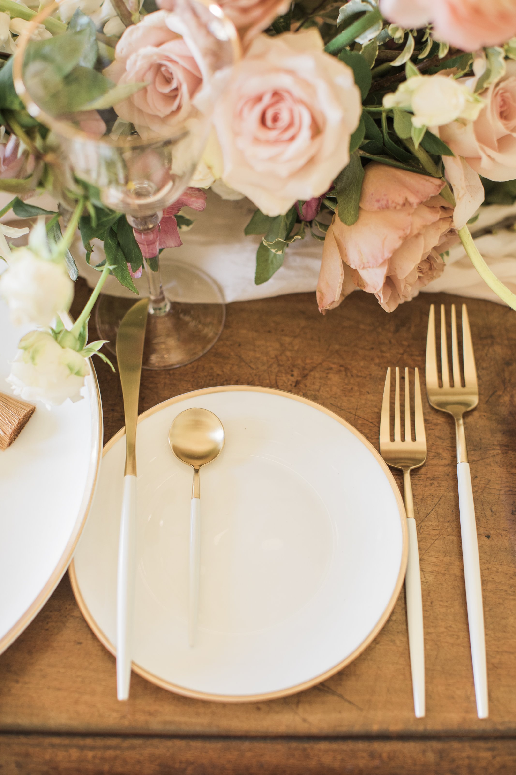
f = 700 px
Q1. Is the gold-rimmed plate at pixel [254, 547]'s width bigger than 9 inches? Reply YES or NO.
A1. NO.

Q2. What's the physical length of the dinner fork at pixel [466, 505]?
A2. 8.5 inches.

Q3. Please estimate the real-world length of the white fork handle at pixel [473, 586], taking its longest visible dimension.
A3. 4.9 inches.

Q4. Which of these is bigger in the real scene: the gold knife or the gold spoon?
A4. The gold knife.

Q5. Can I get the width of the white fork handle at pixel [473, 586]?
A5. 0.3 inches.

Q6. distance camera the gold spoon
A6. 14.2 inches.

